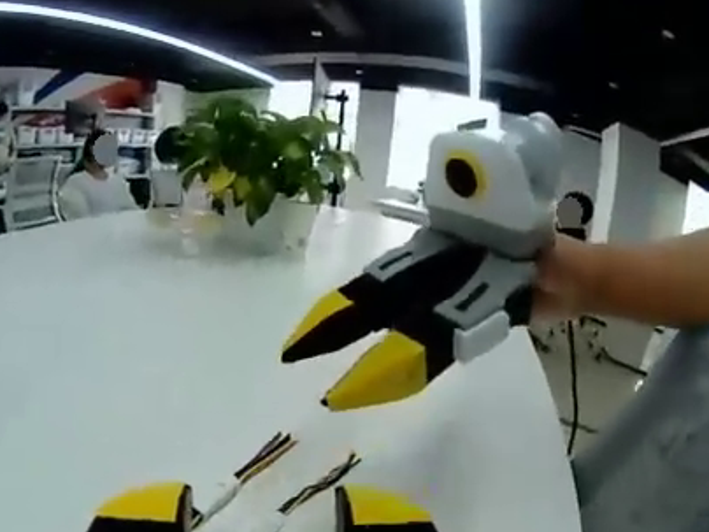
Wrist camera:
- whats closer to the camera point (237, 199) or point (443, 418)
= point (443, 418)
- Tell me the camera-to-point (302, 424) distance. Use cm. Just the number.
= 26
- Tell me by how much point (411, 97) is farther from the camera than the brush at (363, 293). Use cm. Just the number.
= not in the image
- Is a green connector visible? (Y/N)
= N
